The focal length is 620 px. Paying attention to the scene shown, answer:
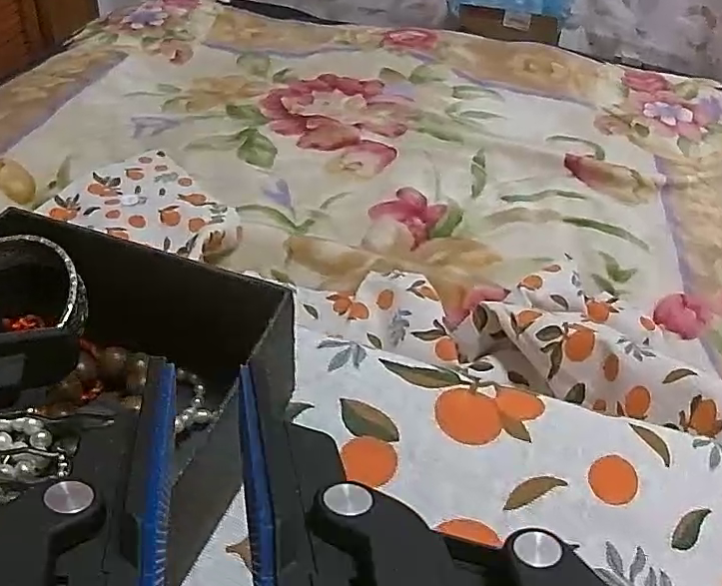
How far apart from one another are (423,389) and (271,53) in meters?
1.086

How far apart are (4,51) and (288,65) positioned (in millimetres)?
602

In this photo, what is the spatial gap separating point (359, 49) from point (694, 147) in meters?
0.693

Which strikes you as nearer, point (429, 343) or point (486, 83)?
point (429, 343)

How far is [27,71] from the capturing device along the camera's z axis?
100.0 cm

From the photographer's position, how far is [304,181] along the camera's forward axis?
32.88 inches

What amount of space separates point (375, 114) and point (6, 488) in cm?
91.3

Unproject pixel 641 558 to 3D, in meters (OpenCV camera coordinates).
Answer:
(0.105, 0.095, 0.190)

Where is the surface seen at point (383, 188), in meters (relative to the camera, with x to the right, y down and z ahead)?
(0.033, -0.140, 0.831)

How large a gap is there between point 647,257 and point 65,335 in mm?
767

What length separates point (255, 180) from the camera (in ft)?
2.718

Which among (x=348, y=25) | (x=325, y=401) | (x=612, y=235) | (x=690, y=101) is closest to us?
(x=325, y=401)

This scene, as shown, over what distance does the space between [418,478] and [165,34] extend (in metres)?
1.201

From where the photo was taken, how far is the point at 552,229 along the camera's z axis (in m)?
0.785

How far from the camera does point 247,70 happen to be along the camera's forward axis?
1.120 meters

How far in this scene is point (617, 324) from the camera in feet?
1.978

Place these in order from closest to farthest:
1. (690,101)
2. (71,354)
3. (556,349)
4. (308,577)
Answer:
(308,577)
(71,354)
(556,349)
(690,101)

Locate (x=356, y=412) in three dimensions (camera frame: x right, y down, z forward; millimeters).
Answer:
(-1, 45, 231)

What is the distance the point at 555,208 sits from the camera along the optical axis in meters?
0.821

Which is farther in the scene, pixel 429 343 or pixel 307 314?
pixel 307 314

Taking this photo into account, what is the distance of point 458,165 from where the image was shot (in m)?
0.892

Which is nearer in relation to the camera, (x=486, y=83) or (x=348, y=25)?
(x=486, y=83)

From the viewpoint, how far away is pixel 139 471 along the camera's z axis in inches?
3.36
